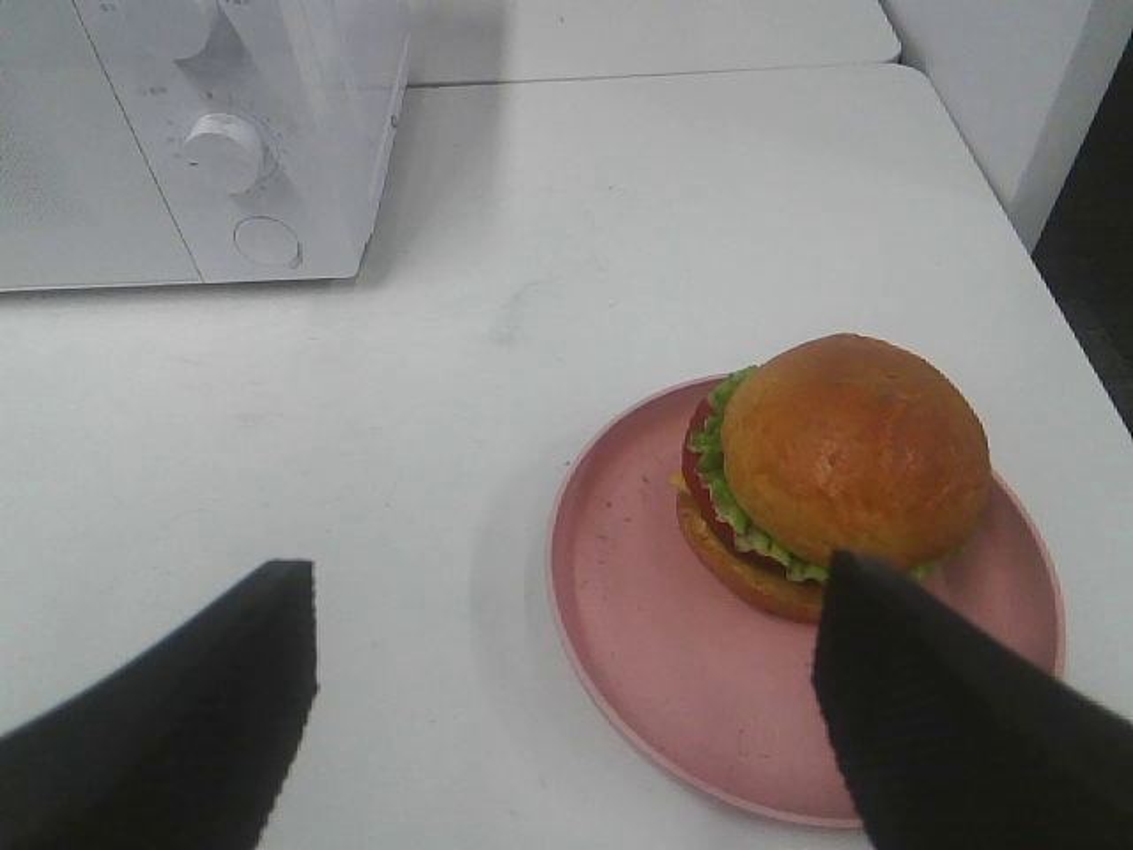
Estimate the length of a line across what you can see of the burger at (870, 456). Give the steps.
Actual size ≈ 12.5 cm
Edges: (685, 535), (972, 413)
Size in the image = √((972 − 685)² + (535 − 413)²) = 312 px
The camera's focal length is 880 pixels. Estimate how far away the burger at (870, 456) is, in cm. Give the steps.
Distance from the camera = focal length × actual size / size in the image = 880 × 12.5 / 312 = 35.3 cm
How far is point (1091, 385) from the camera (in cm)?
46.9
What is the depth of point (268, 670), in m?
0.10
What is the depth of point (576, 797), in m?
0.34
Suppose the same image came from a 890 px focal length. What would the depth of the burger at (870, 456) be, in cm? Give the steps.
Distance from the camera = focal length × actual size / size in the image = 890 × 12.5 / 312 = 35.7 cm
